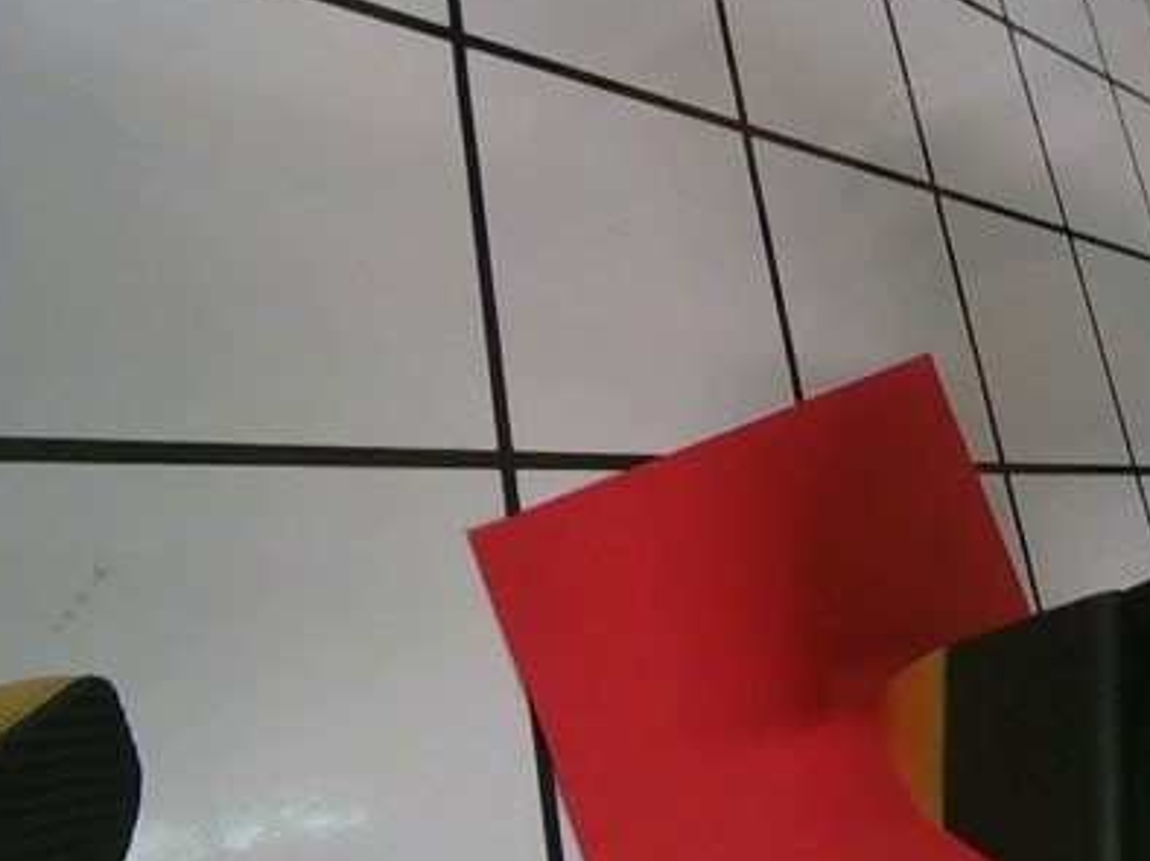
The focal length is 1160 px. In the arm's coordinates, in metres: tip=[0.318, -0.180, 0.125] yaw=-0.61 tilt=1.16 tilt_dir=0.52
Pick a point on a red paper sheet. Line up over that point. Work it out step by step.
Red paper sheet: at (713, 614)
Going straight down, the gripper lands at: (126, 829)
Error right in the picture ≈ 0.119 m
Error up in the picture ≈ 0.054 m
Picture right, in the arm's axes = (cos(yaw), sin(yaw)) = (cos(-0.61), sin(-0.61)) = (0.820, -0.573)
Picture up, in the arm's axes = (-sin(yaw), cos(yaw)) = (0.573, 0.820)
Move = error right · picture right + error up · picture up = 0.119 · (0.820, -0.573) + 0.054 · (0.573, 0.820) = (0.129, -0.024) m
New position = tip + move = (0.318, -0.180) + (0.129, -0.024) = (0.447, -0.204) m
Distance to move = √(0.129² + (-0.024)²) = 0.131 m
Lined up before the move (within 0.02 m)? 0.131 ≥ 0.02, so no
